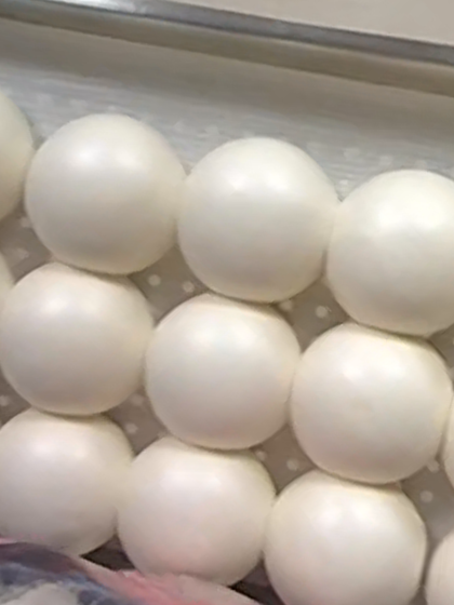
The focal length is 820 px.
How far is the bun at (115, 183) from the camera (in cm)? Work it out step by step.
Edge pixels: (24, 191), (182, 191)
Physical size ≈ 10.2 cm
Size in pixels = 182 − 24 = 158 px
Depth = focal length × physical size / size in pixels = 820 × 10.2 / 158 = 52.9 cm
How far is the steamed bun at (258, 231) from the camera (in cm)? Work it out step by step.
Edge pixels: (257, 137), (257, 302)
Physical size ≈ 10.3 cm
Size in pixels = 302 − 137 = 165 px
Depth = focal length × physical size / size in pixels = 820 × 10.3 / 165 = 51.2 cm
